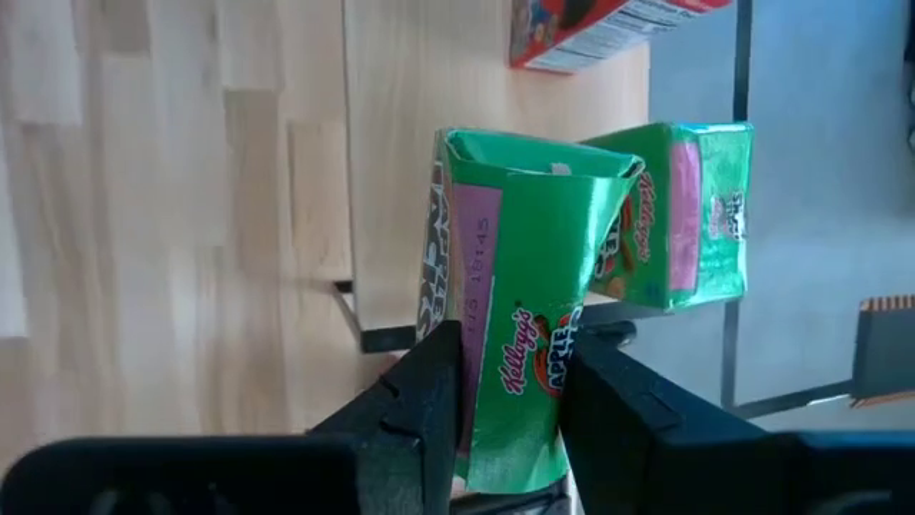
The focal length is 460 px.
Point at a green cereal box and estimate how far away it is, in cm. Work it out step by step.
Position in the image: (672, 259)
Edges: (669, 123), (669, 308)
Size in pixels = 308 - 123 = 185 px
True size ~ 6.8 cm
Distance from the camera = focal length * true size / size in pixels = 460 * 6.8 / 185 = 16.9 cm
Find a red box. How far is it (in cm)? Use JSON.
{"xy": [569, 33], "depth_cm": 21.3}
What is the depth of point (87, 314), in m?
0.329
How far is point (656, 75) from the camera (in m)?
1.492
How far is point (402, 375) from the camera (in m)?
0.076
